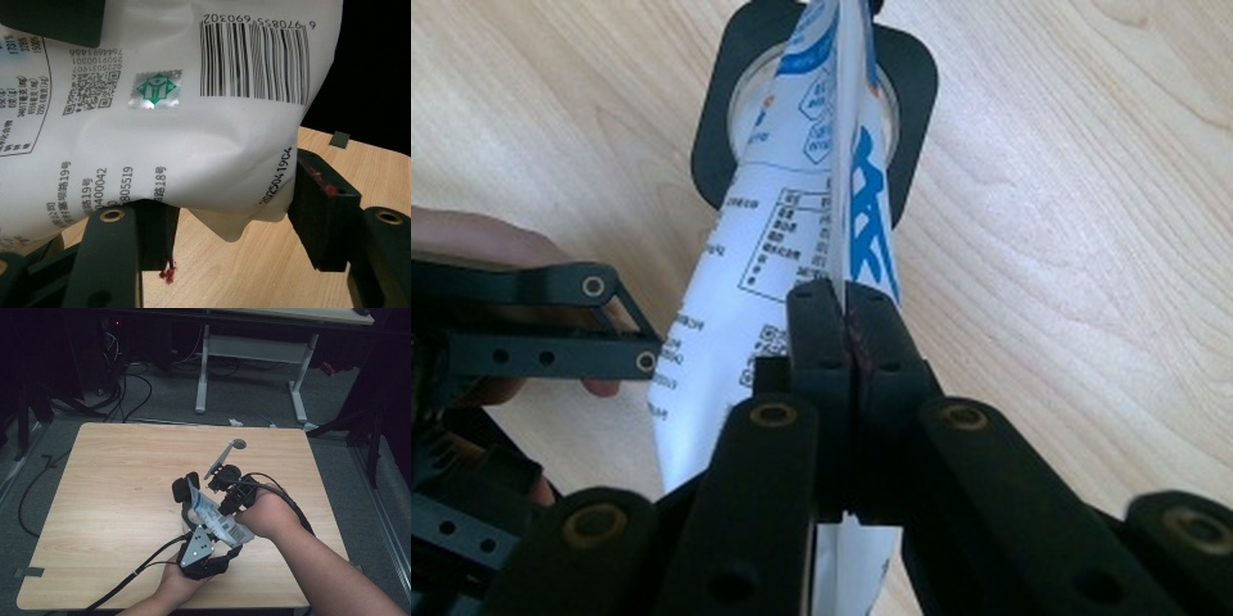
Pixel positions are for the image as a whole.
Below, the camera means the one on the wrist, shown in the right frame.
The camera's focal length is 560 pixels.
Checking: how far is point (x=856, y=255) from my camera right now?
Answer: About 0.128 m from the camera.
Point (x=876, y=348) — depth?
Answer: Roughly 0.086 m.
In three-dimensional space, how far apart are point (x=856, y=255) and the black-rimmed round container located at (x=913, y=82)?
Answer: Just about 0.087 m.
